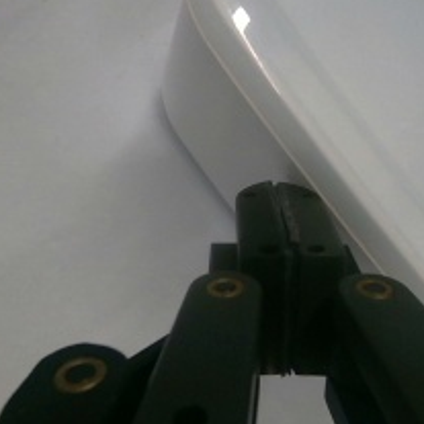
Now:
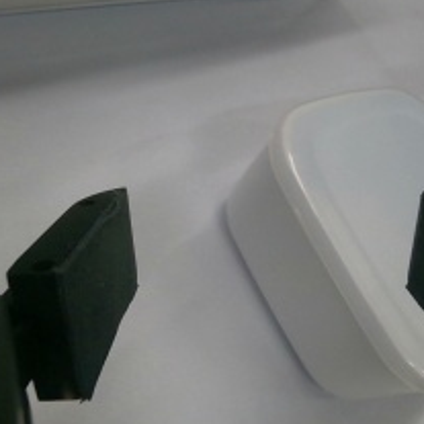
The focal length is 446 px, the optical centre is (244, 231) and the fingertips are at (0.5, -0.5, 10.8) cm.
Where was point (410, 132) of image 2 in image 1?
out of view
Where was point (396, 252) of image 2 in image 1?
out of view
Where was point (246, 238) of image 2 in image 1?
[196, 138]
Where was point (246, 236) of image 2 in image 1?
[193, 134]
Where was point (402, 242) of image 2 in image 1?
out of view
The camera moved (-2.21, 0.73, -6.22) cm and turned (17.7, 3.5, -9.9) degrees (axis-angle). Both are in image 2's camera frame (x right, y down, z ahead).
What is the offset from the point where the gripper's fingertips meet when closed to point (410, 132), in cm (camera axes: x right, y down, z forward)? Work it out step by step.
In image 1: out of view, so can't triangulate
Depth by eye: about 20.7 cm
Right of the camera = (x - centre x) * depth / focal length = (410 - 244) * 20.7 / 446 = 7.7 cm
Down from the camera = (y - centre y) * depth / focal length = (132 - 231) * 20.7 / 446 = -4.6 cm
From the fingertips = (right, down, depth) - fingertips = (7.7, -4.6, 20.7) - (0.5, -0.5, 10.8) = (7.2, -4.1, 9.9) cm
If I closed now, would that point be between the fingertips? no
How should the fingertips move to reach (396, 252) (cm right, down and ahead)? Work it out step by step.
In image 1: out of view, so can't triangulate
Depth by eye: about 16.7 cm
Right of the camera = (x - centre x) * depth / focal length = (396 - 244) * 16.7 / 446 = 5.7 cm
Down from the camera = (y - centre y) * depth / focal length = (252 - 231) * 16.7 / 446 = 0.8 cm
From the fingertips = (right, down, depth) - fingertips = (5.7, 0.8, 16.7) - (0.5, -0.5, 10.8) = (5.2, 1.3, 5.9) cm
If I closed now, would that point be between the fingertips? no
